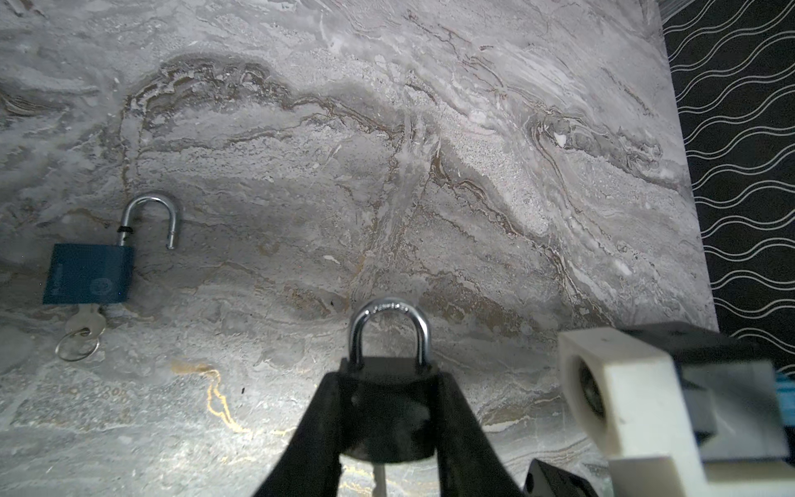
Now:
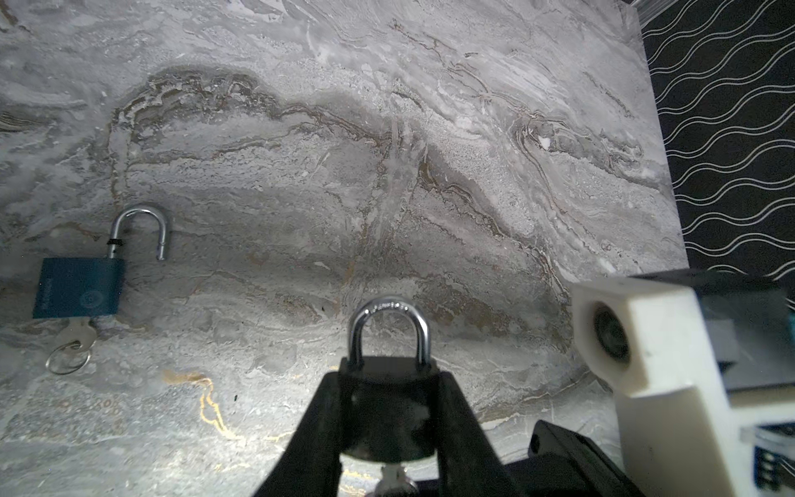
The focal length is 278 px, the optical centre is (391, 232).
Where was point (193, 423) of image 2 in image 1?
[200, 414]
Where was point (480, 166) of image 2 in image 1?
[494, 162]
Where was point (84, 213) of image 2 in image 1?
[95, 200]
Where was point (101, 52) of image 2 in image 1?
[114, 38]
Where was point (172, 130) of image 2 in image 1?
[184, 118]
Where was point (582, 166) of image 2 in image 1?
[599, 165]
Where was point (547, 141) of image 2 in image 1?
[563, 138]
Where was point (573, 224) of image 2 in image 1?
[588, 224]
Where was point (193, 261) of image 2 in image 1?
[202, 251]
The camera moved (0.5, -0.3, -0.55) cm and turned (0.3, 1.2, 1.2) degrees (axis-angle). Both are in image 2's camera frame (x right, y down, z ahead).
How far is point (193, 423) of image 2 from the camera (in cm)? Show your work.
In image 1: (200, 414)
Lens distortion: small, but non-square pixels can throw off triangulation
Depth ≈ 19.4 cm
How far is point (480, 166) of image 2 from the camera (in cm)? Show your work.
In image 1: (494, 162)
Lens distortion: small
With the camera's turn undone = (494, 162) rotated by (-0.3, -1.2, -1.2) degrees = (486, 162)
Disparity in x = 486 − 480 = 6 px, too small to triangulate
Depth ≈ 32.8 cm
